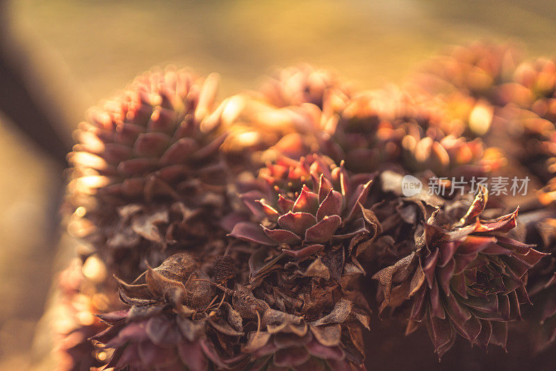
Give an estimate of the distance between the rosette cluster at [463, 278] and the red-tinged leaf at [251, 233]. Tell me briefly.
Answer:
About 6.6 cm.
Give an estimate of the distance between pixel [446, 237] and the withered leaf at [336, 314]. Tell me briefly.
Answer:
About 4.0 cm.
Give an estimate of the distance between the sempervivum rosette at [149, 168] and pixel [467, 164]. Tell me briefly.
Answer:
About 11.3 cm.
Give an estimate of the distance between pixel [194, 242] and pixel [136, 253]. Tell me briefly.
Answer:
About 2.2 cm.
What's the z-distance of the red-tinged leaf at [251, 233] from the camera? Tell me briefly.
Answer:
Approximately 19.6 cm.
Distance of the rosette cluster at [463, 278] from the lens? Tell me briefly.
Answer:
About 18.2 cm from the camera.
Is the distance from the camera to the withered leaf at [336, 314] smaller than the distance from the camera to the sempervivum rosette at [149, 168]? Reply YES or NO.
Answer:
YES
